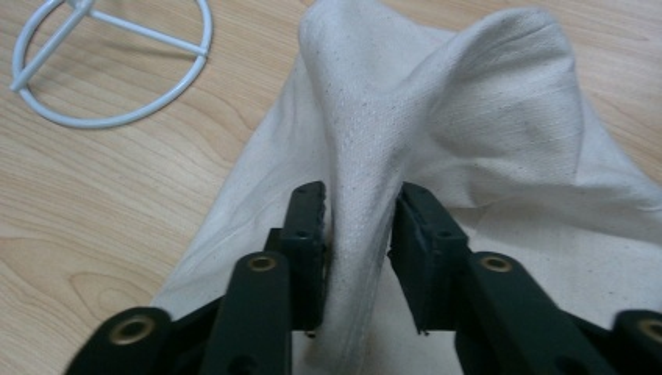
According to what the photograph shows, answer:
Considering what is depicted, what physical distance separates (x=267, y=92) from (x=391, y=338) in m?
0.16

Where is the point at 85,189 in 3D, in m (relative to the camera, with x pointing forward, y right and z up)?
(0.198, -0.144, -0.002)

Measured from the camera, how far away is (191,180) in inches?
7.79

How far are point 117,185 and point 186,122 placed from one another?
54 millimetres

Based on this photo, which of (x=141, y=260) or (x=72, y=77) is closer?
(x=141, y=260)

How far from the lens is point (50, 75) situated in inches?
8.99

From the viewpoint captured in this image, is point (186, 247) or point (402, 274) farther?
point (186, 247)

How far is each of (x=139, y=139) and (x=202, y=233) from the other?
0.258 feet

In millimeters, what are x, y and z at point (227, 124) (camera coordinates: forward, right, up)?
(210, -64, 39)

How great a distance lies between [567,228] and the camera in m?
0.17

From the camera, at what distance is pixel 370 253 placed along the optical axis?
85 millimetres

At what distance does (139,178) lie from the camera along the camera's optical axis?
199 millimetres

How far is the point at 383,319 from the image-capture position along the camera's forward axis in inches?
6.55

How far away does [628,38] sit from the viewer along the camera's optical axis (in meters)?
0.22

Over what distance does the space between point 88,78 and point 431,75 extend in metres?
0.24

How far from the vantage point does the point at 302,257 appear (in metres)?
0.07

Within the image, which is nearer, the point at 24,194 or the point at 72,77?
the point at 24,194
